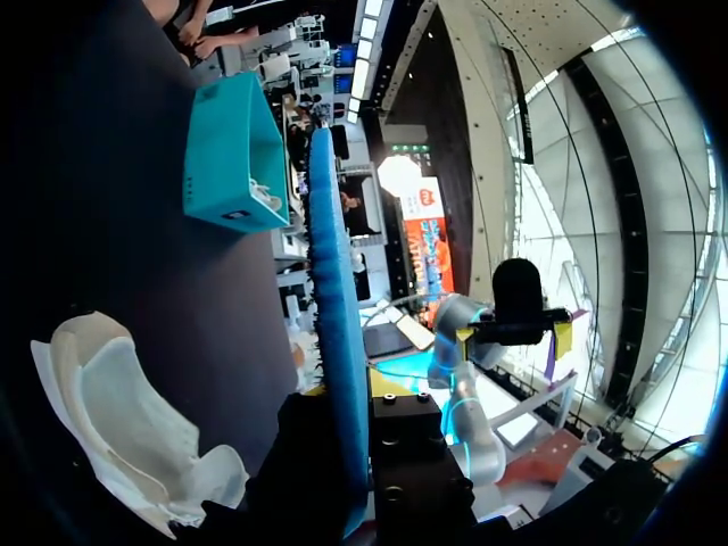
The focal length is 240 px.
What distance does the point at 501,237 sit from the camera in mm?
4996

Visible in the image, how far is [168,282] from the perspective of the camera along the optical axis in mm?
280

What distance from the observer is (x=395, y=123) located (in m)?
5.852

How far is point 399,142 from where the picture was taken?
5.834m

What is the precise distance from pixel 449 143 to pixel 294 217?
497.3 cm

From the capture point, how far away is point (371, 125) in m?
5.913

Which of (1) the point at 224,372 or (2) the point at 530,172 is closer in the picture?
(1) the point at 224,372

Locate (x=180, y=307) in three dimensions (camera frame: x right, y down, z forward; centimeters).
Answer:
(-29.0, 4.7, 30.4)

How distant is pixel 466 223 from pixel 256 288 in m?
5.902

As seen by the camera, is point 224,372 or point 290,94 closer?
point 224,372

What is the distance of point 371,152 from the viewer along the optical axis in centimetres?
601.6

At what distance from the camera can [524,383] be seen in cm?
411.7

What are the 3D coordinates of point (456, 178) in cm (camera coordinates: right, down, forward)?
(242.2, -256.9, 543.6)

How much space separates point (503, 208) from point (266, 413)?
19.229ft

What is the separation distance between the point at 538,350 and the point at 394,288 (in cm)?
418.1

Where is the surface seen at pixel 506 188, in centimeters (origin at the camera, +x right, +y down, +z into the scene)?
(332.1, -207.1, 451.9)

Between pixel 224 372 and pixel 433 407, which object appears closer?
pixel 433 407

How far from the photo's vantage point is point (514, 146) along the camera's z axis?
155.29 inches

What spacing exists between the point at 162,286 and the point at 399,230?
635.8cm

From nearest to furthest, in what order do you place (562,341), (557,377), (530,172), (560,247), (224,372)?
(562,341) → (224,372) → (557,377) → (560,247) → (530,172)

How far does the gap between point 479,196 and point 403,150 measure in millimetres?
2424

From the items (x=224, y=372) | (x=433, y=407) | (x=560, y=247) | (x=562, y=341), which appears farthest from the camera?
(x=560, y=247)

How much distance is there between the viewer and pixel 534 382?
3.858m
